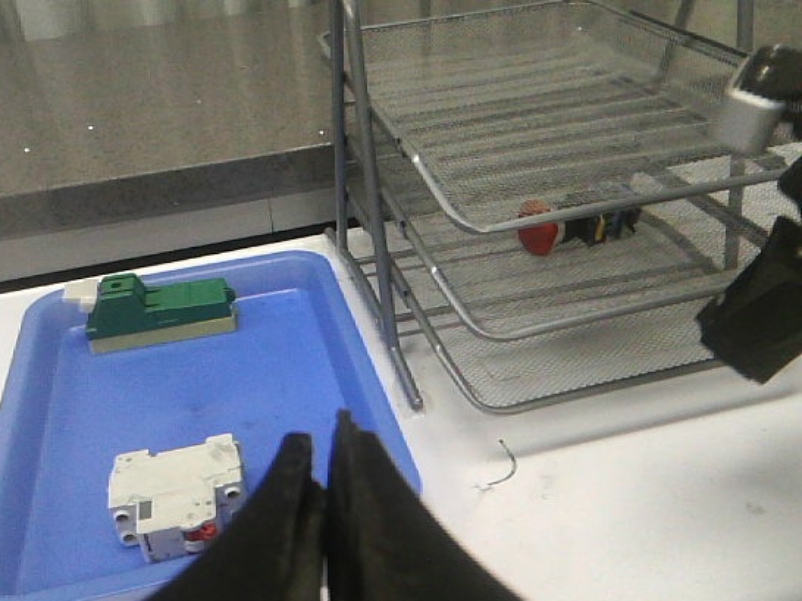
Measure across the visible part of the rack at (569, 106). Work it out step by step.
Actual size ~ 32.1 cm
Edges: (337, 205), (742, 205)
Apparent size = 742 - 337 = 405 px
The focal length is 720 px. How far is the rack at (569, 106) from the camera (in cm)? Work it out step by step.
Depth = focal length * actual size / apparent size = 720 * 32.1 / 405 = 57.1 cm
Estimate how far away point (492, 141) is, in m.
0.51
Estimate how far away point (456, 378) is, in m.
0.45
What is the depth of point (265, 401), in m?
0.53
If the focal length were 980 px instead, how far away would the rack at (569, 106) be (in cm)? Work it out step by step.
Depth = focal length * actual size / apparent size = 980 * 32.1 / 405 = 77.7 cm
